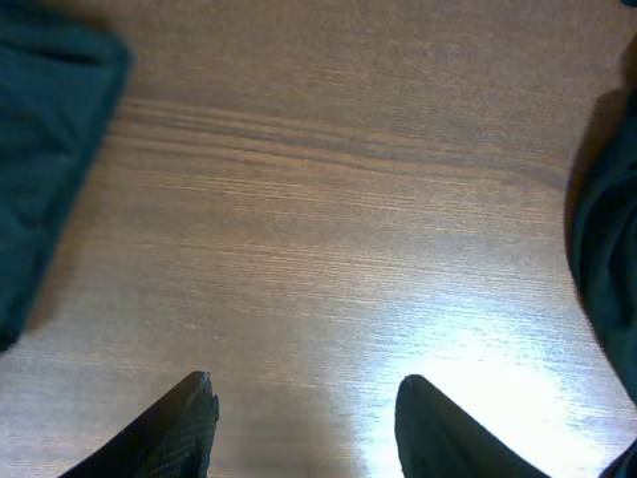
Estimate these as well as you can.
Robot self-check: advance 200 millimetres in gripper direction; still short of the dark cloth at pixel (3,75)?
Yep
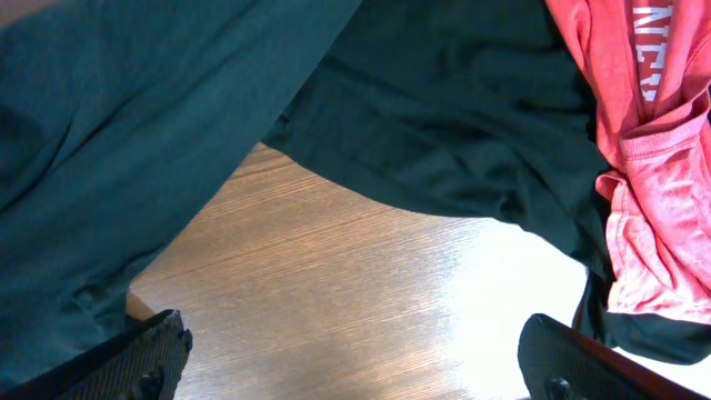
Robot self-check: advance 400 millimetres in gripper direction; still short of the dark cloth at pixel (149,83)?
Nope
